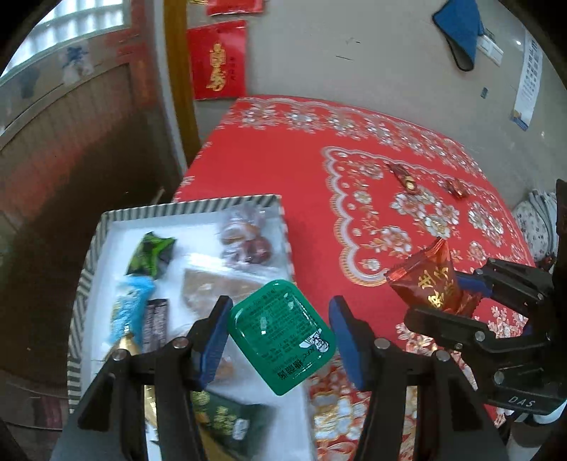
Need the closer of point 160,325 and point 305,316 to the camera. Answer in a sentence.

Out of point 160,325 and point 305,316, closest to the camera is point 305,316.

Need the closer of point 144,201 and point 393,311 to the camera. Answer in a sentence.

Out of point 144,201 and point 393,311, closest to the camera is point 393,311.

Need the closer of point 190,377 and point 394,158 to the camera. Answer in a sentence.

Out of point 190,377 and point 394,158, closest to the camera is point 190,377.

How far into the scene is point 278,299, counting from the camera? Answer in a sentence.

In camera coordinates, point 278,299 has a depth of 4.3 inches.

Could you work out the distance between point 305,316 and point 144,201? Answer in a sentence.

The Euclidean distance from point 305,316 to point 144,201 measures 22.7 inches.

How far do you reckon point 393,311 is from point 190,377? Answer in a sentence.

As the crow flies, point 393,311 to point 190,377 is 8.4 inches.

